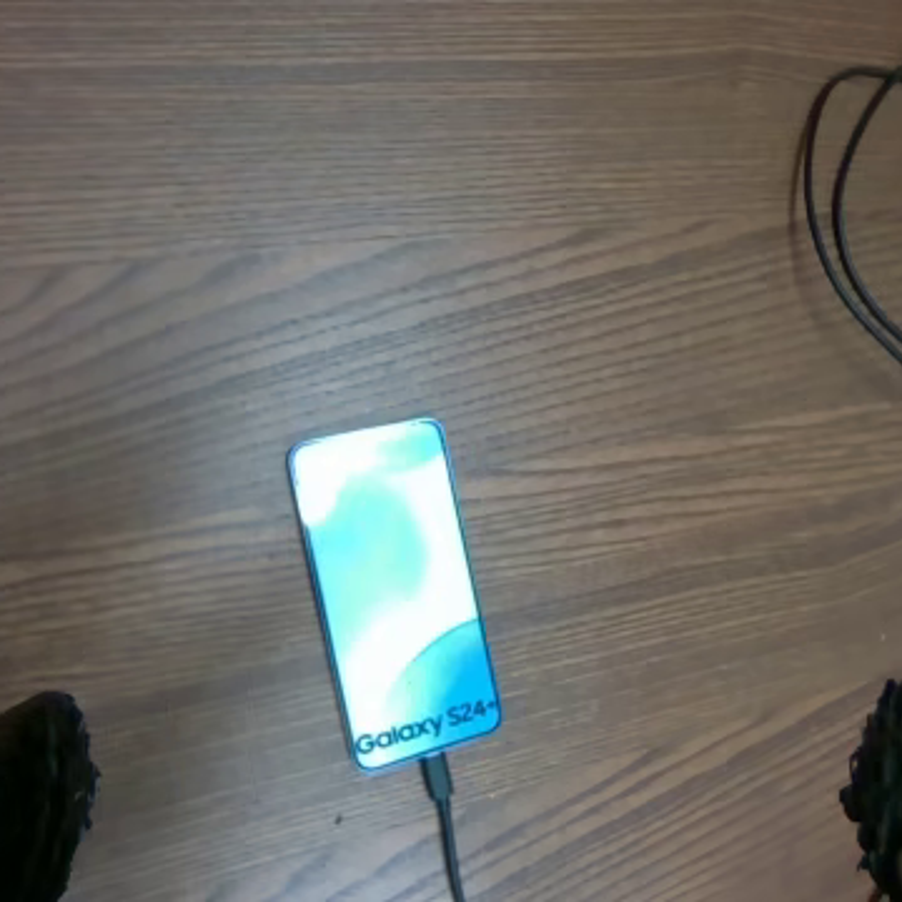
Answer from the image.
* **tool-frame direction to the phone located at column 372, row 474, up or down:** down
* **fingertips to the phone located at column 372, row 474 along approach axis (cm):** 27.4
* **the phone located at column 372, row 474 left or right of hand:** left
